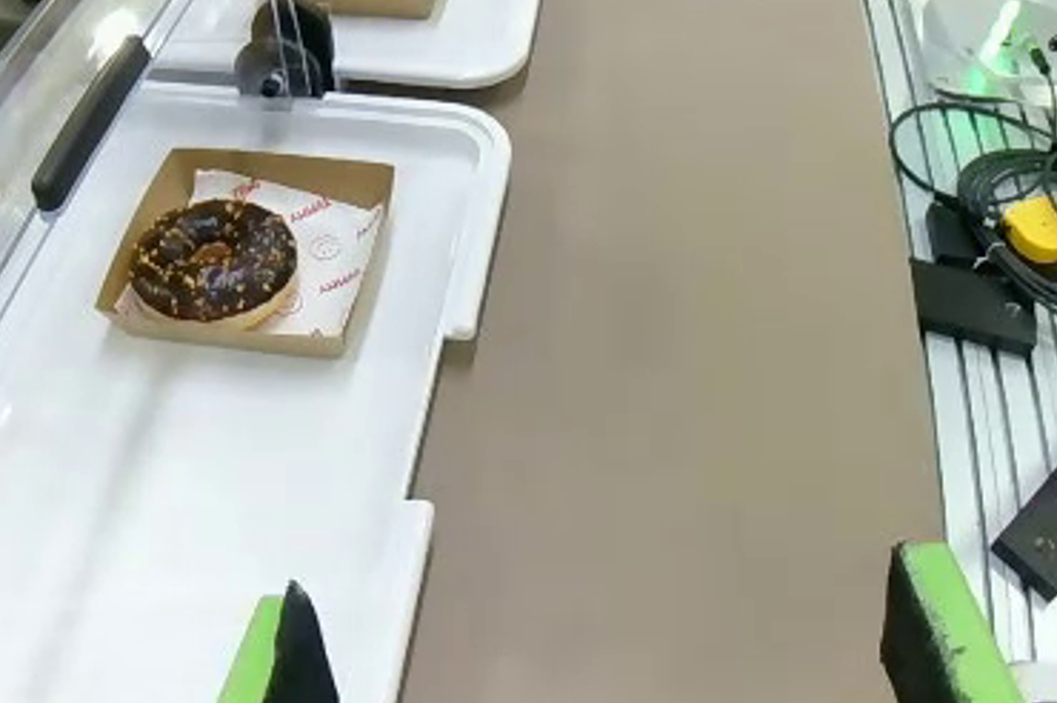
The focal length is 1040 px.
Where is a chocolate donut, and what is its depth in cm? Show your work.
Location: (218, 261)
Endpoints: (132, 261), (295, 261)
Apparent size = 295 − 132 = 163 px
True size ≈ 9.1 cm
Depth = focal length × true size / apparent size = 1040 × 9.1 / 163 = 58.1 cm
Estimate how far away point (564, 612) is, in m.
0.457
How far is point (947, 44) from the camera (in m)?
0.971
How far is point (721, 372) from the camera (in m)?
0.547
